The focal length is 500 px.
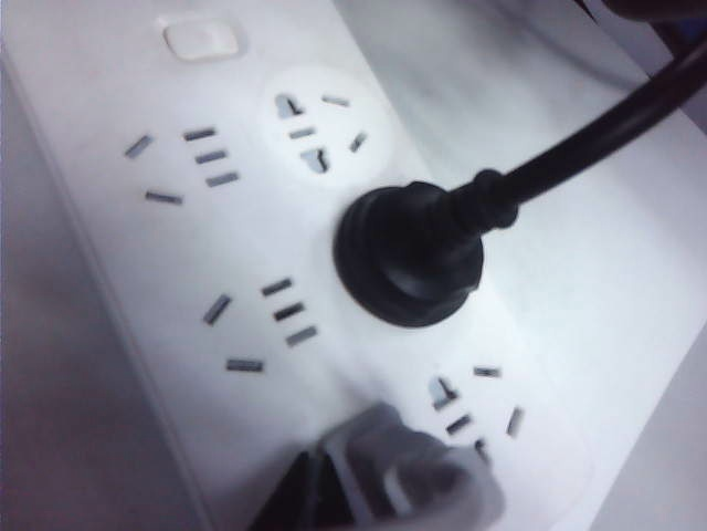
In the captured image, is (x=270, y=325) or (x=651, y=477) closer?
(x=270, y=325)

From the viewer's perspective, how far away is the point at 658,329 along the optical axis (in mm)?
176

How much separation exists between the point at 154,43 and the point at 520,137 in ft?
0.40

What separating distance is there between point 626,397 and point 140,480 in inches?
5.59

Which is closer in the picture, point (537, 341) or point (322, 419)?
point (322, 419)

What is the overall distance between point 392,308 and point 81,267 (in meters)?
0.07

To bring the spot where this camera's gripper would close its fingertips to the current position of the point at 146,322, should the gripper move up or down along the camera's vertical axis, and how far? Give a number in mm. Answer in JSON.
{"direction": "up", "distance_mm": 27}

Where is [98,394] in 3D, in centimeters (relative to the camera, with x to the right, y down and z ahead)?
(-5.4, 2.6, 10.3)

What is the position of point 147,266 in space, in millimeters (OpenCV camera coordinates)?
(-44, 0, 104)

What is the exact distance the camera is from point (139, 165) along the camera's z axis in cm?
10.9

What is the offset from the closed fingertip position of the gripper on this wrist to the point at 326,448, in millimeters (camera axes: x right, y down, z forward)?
(2, -2, 5)

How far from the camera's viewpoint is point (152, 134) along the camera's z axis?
11.3cm

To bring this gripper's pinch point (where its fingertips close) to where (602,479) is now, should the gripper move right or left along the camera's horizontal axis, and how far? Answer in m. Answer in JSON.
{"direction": "right", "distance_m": 0.079}

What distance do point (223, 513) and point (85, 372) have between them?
4.1 cm

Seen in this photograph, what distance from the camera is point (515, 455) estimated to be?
12.2cm

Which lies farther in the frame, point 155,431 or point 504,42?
point 504,42

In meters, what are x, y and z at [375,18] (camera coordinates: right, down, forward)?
(0.004, -0.083, 0.169)

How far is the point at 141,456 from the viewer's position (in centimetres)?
10.2

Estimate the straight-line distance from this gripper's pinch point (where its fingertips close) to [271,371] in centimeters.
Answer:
2.2

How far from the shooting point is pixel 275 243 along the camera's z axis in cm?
11.4

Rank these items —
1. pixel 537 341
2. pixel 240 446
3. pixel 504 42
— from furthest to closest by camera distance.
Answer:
pixel 504 42 > pixel 537 341 > pixel 240 446

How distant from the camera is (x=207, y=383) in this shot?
0.10 metres

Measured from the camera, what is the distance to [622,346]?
16.7cm

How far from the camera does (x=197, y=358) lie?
0.10 metres

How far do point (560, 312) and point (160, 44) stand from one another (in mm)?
137

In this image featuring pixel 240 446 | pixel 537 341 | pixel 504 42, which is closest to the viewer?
pixel 240 446
